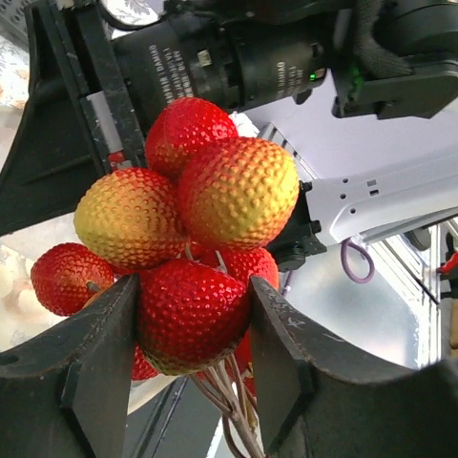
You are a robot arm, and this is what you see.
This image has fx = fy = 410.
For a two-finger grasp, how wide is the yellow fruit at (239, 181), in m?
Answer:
0.034m.
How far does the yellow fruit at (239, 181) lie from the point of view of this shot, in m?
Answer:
0.111m.
